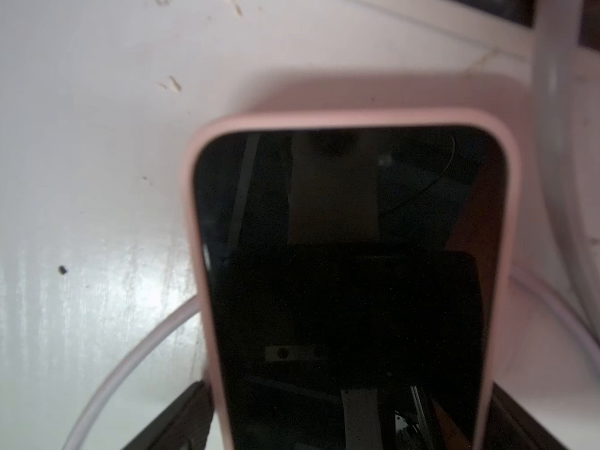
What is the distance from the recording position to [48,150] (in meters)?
0.086

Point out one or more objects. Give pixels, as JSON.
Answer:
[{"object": "pink-cased phone", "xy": [345, 266]}]

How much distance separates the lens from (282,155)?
0.243 ft

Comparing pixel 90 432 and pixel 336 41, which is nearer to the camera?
pixel 336 41

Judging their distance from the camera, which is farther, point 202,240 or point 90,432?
point 90,432

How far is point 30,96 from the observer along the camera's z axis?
0.082 meters

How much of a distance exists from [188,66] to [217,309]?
2.23 inches

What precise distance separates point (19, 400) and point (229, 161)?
10.2cm

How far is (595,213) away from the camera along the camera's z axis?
73mm

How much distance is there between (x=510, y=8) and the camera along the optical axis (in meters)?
0.056

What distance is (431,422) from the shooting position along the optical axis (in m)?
0.081

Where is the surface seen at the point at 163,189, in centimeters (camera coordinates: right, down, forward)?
(-3.5, -0.9, 8.5)

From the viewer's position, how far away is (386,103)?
0.073 metres

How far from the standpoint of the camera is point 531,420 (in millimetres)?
68

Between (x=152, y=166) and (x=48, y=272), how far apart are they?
0.043 metres

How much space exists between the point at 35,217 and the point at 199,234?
0.048 meters

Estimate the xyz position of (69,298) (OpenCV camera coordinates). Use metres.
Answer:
(-0.066, 0.020, 0.095)
